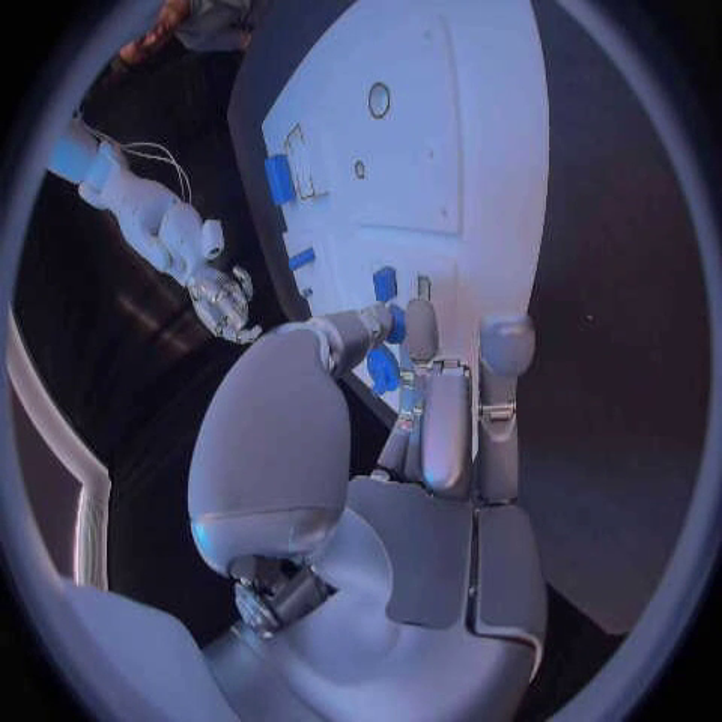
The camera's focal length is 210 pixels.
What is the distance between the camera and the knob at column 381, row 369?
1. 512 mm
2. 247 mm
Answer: 2
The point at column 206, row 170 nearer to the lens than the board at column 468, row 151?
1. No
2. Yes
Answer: 1
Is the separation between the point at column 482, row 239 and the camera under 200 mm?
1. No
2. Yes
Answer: 2
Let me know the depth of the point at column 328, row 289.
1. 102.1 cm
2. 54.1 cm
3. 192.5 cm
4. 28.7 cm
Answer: 4
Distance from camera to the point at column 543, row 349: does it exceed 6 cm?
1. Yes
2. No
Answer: 1
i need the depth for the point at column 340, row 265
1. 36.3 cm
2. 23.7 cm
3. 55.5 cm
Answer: 2
